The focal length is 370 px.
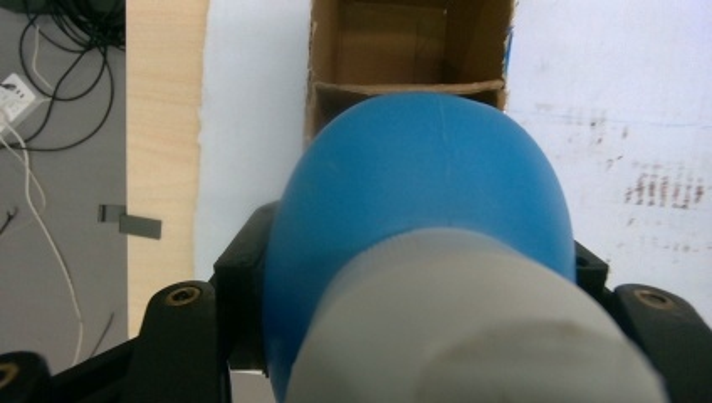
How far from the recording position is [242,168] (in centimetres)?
36.3

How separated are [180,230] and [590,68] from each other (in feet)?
1.428

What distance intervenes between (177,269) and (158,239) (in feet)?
0.125

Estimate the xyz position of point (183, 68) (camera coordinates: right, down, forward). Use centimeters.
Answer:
(-17.1, -13.3, 35.9)

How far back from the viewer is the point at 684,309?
0.243 ft

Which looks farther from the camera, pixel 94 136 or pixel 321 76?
pixel 94 136

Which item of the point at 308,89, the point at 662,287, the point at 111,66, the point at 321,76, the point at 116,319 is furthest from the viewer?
the point at 116,319

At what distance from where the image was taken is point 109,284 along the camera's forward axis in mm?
1096

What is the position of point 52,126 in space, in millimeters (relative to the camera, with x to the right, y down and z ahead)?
(-872, -217, 1038)

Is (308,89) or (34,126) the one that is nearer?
(308,89)

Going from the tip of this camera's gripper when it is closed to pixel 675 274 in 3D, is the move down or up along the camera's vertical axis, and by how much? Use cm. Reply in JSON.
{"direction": "down", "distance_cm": 6.5}

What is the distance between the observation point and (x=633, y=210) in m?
0.352

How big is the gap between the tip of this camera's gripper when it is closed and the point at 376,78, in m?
0.251

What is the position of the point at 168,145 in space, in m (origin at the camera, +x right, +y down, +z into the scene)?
(-0.193, -0.059, 0.374)

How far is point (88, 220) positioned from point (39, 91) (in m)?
0.383

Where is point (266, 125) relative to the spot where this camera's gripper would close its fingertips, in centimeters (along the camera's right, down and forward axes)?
(-9.8, -8.3, 24.2)

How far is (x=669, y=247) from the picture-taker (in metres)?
0.357

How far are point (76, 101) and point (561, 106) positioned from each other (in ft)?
3.984

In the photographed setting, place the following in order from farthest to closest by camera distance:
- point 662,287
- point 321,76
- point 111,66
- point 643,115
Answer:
point 111,66 → point 662,287 → point 643,115 → point 321,76

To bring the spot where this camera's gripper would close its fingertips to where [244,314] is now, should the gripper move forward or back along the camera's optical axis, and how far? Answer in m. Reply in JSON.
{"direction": "back", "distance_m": 0.025}

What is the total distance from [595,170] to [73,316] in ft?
4.578

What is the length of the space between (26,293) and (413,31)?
1.392m

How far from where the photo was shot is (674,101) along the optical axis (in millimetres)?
335

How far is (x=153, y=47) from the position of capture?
35.8cm

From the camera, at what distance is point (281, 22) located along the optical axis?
34.1cm

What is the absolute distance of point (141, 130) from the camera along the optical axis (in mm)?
373
